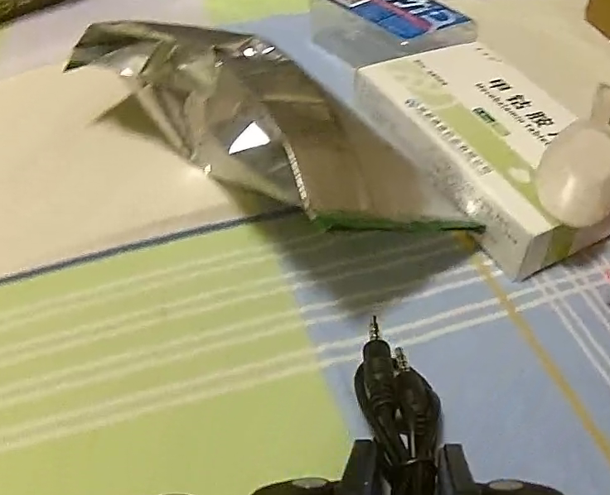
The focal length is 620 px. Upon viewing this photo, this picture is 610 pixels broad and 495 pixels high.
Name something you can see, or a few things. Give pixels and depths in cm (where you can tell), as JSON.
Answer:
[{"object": "coiled black audio cable", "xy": [404, 435]}, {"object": "checked tablecloth", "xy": [93, 361], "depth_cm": 19.8}]

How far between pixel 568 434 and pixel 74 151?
243mm

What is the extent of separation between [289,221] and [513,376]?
0.10 meters

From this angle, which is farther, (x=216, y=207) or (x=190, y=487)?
(x=216, y=207)

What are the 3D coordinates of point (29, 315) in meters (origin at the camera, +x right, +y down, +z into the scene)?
(-0.103, 0.023, 0.212)

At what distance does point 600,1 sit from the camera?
0.36 m

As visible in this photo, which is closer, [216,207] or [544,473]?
[544,473]

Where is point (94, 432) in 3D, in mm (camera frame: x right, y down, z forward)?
(-67, 55, 179)

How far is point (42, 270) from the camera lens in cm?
22.8

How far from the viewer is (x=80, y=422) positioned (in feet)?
0.59

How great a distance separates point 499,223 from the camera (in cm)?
21.2

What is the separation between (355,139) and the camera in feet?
0.68

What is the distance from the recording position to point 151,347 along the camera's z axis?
0.660 feet

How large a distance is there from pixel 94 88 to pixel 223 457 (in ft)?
0.75

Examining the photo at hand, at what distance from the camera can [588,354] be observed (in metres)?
0.19

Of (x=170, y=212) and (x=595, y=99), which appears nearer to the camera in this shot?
(x=170, y=212)

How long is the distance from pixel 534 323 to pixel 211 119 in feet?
0.44

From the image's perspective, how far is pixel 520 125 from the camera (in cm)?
24.2
